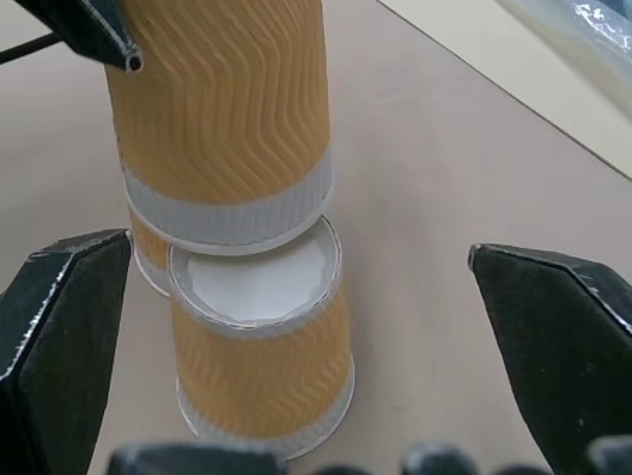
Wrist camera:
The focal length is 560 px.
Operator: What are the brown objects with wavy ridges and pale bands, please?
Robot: Ridged cups
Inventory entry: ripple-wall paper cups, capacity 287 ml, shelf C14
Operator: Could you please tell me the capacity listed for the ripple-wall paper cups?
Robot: 287 ml
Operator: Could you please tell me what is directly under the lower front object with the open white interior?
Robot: It is standing on a plain, pale greyish-beige surface.
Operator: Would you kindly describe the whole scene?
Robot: Brown cups with wavy ridges and pale grey-white bands are on a light greyish-beige surface, with one cup above another and part of a third behind them. Dark gripper fingers reach in from the left and right, and another dark piece is near the upper cup. A cream-coloured area and some clear plastic are visible in the top right corner.
Operator: Give the depth of point [292, 344] relative to the camera. Roughly is fine.
Robot: 16 cm
